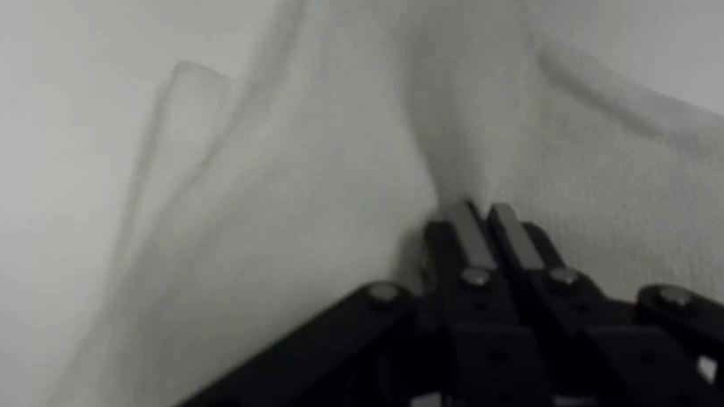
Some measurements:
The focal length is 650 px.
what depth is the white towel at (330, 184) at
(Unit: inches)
Somewhere near 6.8 inches.
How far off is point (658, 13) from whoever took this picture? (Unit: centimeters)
Depth: 18.2 centimeters.
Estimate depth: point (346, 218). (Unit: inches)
The depth is 6.7 inches.
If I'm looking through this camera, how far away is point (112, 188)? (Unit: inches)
I'd say 7.1 inches.
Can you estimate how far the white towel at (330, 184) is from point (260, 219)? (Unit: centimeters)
Around 2.1 centimeters, point to point.
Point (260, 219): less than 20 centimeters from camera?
yes
